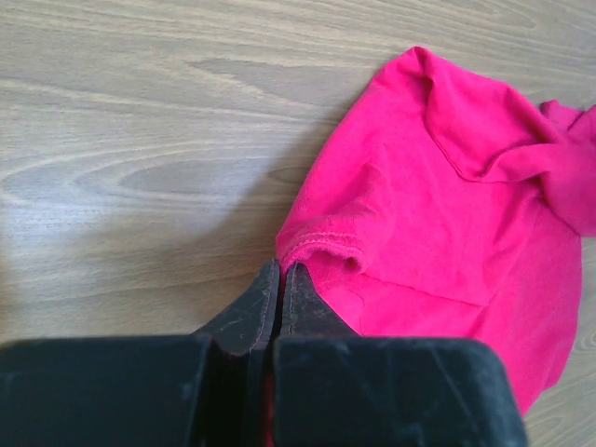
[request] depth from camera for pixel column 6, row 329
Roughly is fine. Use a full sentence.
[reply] In this image, the depth of pixel column 6, row 329 is roughly 19 centimetres.
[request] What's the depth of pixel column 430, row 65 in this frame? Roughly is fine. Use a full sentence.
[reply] The distance from the camera to pixel column 430, row 65 is 30 centimetres.
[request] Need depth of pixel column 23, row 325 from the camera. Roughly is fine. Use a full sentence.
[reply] The camera sees pixel column 23, row 325 at a depth of 19 centimetres.
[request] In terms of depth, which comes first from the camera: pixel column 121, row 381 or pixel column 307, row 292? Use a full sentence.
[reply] Between pixel column 121, row 381 and pixel column 307, row 292, the one that comes first in depth is pixel column 121, row 381.
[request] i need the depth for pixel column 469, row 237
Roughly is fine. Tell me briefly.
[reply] Pixel column 469, row 237 sits 35 centimetres from the camera.
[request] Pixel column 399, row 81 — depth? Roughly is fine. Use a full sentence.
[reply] The camera sees pixel column 399, row 81 at a depth of 30 centimetres.
